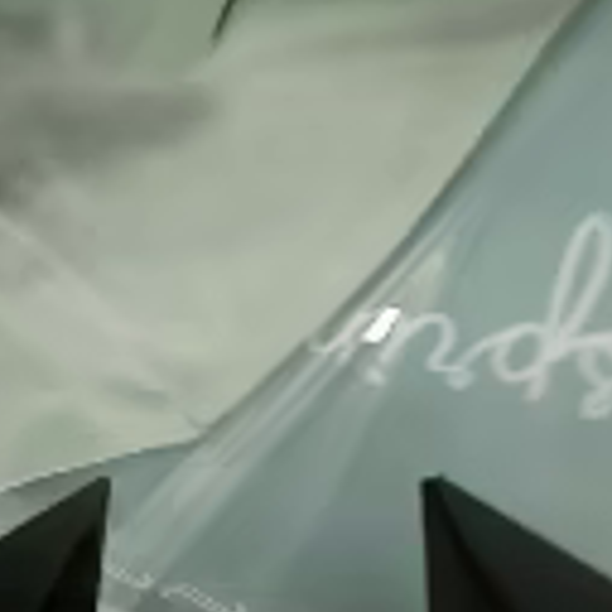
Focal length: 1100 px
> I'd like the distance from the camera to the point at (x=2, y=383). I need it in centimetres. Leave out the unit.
33.7
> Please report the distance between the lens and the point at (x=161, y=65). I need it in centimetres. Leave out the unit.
23.5
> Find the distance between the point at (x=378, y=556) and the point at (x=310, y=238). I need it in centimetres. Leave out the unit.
10.0
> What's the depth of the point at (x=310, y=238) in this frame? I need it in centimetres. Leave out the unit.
24.3
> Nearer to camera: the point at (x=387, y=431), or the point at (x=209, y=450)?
point at (x=387, y=431)
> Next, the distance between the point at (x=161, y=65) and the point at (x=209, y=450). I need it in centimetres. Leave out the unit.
11.8
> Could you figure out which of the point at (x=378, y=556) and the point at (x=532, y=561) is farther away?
point at (x=378, y=556)
